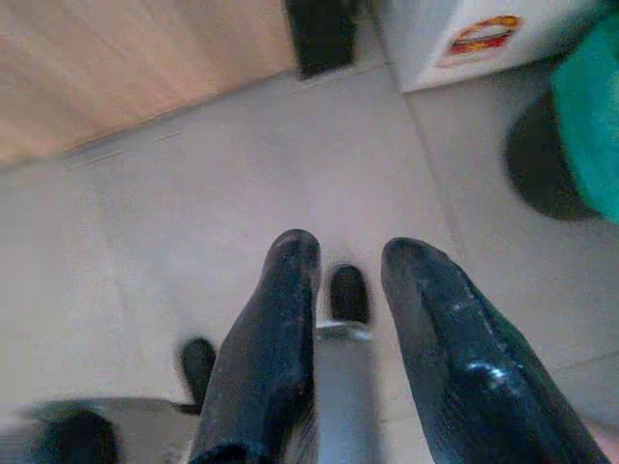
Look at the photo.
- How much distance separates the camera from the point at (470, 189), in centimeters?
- About 65 centimeters.
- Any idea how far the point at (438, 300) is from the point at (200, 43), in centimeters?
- It's about 55 centimeters.
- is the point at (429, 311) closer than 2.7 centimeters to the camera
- No.
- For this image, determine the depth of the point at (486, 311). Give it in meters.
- Maybe 0.07 meters.
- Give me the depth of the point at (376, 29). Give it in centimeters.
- Close to 67 centimeters.
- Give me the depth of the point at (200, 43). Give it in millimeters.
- Around 524 millimeters.
